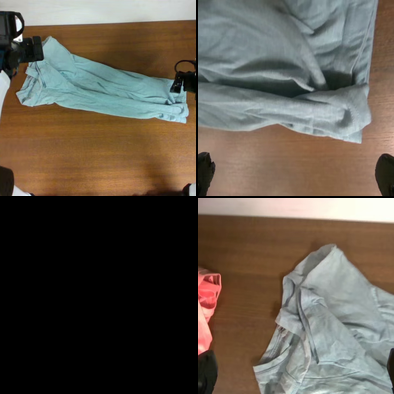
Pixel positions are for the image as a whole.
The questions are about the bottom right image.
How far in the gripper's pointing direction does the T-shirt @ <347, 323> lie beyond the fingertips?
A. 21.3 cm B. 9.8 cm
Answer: A
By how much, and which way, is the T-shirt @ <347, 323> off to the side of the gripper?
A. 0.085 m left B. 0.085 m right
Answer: B
